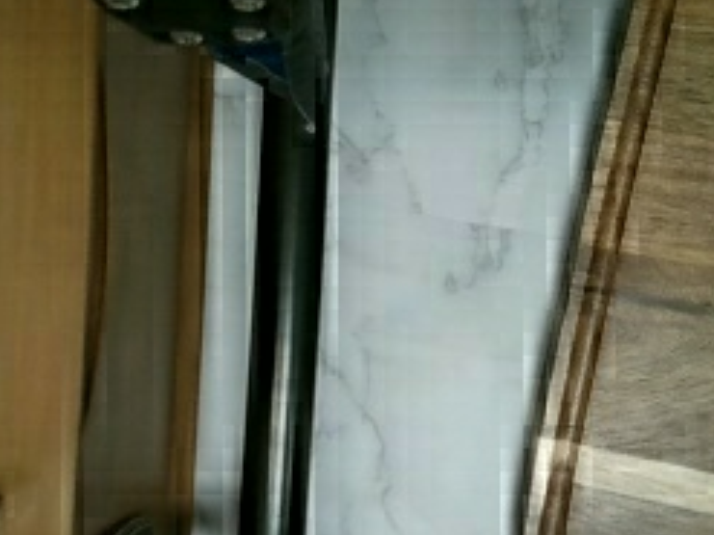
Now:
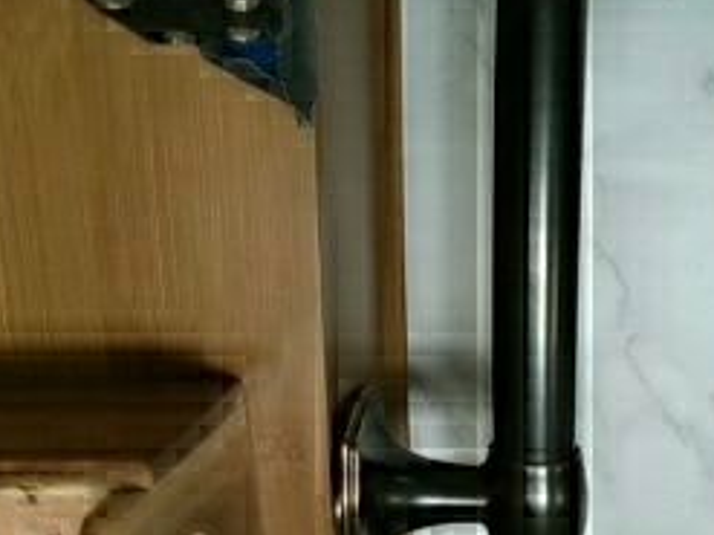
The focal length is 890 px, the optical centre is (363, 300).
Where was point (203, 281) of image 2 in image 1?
out of view
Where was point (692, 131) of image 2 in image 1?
[437, 321]
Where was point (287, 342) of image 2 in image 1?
[45, 468]
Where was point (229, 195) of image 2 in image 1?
[9, 345]
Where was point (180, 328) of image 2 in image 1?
out of view
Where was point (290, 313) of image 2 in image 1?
[49, 444]
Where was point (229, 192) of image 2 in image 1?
[10, 342]
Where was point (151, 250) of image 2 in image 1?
out of view
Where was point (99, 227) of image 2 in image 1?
out of view
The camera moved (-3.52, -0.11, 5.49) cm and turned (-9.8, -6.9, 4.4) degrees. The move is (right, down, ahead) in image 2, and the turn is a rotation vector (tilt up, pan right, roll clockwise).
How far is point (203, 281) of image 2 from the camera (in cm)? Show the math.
Match in image 1: out of view, so can't triangulate
Depth by eye ≈ 18.5 cm
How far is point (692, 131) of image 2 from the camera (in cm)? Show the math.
Match in image 1: (437, 321)
Lens distortion: small
Corrected for the turn = (437, 321) rotated by (9.8, 6.9, -4.4) degrees = (544, 157)
Parallax in x = 544 − 692 = -148 px
Pixels from centre = 544 − 363 = 181 px
Depth = (focal length × move right − pixels from centre × move ahead) / parallax = (890 × (-3.52) − 181 × 5.49) / (-148) = (-3132.8 − 993.69) / (-148) = -4126.49 / (-148) = 27.9 cm
